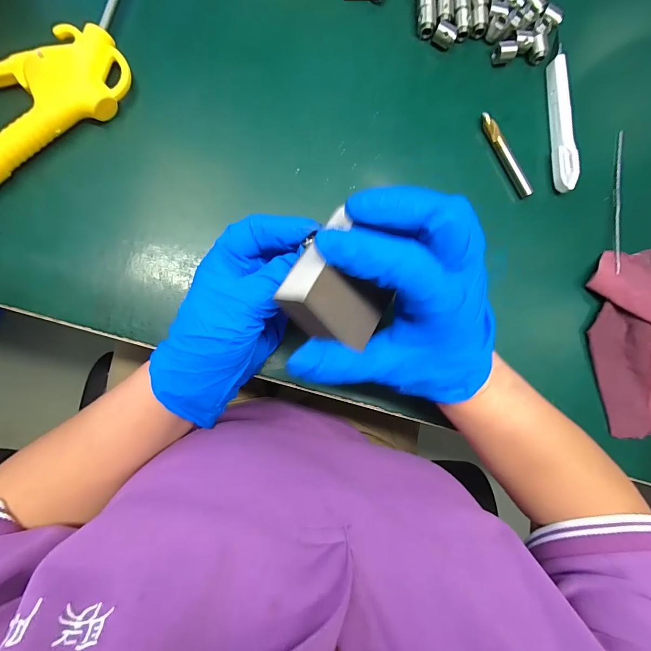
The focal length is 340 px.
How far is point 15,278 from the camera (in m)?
0.24

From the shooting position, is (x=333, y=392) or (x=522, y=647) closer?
(x=522, y=647)

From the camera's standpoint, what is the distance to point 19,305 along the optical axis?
0.780ft

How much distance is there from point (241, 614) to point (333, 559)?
0.160 ft

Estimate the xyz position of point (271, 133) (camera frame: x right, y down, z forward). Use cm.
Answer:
(-4.4, -15.6, 28.1)

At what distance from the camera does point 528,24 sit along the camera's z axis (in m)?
0.31

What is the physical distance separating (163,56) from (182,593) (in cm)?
35.2

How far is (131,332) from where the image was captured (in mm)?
253

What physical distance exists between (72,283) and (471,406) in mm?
290

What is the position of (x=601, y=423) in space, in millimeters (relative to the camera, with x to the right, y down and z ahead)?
(247, 87, 308)

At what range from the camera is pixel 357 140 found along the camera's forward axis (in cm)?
29.2

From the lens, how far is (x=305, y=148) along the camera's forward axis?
284mm

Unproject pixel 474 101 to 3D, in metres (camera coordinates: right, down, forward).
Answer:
(0.135, -0.203, 0.312)

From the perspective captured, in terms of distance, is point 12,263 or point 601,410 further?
point 601,410

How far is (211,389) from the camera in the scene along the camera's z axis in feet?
0.72

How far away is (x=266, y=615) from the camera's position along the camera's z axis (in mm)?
153

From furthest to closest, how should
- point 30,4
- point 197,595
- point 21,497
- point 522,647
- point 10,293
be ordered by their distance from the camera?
point 30,4 → point 10,293 → point 21,497 → point 522,647 → point 197,595

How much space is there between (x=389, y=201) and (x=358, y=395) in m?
0.16

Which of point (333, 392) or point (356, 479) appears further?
point (333, 392)

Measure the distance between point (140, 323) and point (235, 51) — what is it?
0.763ft

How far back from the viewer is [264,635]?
148 mm

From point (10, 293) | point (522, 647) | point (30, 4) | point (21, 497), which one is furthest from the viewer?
point (30, 4)

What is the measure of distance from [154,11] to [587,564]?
19.83 inches
